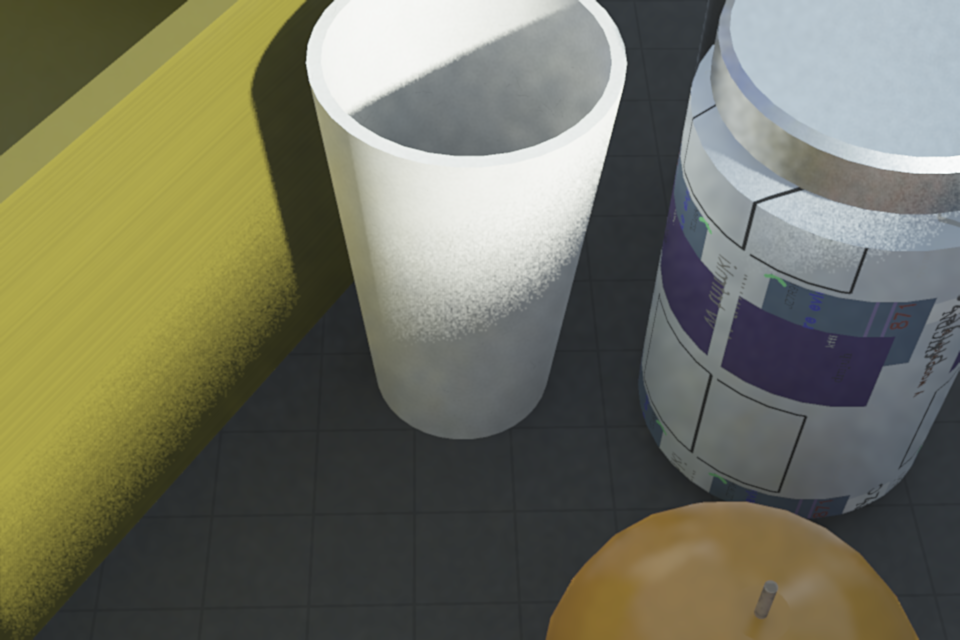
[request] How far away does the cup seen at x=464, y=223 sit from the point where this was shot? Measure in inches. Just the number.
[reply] 11.1
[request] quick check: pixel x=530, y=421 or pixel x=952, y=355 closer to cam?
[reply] pixel x=952, y=355
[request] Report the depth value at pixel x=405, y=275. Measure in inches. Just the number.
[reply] 11.9
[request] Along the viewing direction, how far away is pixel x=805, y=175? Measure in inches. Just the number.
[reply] 10.2
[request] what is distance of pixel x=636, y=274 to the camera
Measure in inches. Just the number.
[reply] 15.6
